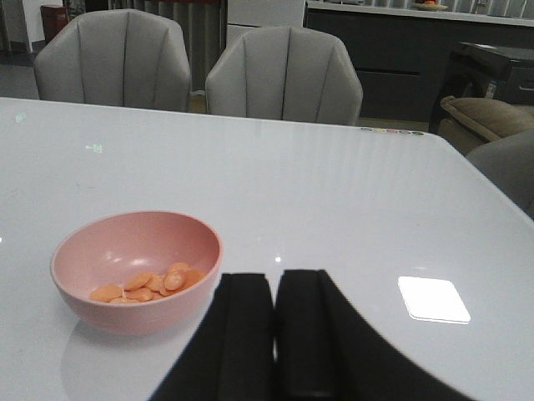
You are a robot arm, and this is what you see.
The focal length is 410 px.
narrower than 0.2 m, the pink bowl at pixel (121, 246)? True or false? True.
